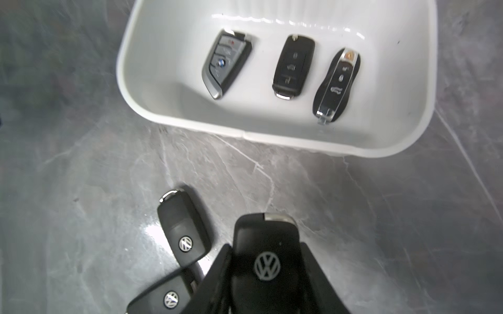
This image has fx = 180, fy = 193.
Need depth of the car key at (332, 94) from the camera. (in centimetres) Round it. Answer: 17 centimetres or so.
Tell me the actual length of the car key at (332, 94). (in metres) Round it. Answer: Maybe 0.08 metres.
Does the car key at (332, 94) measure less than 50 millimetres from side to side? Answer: yes
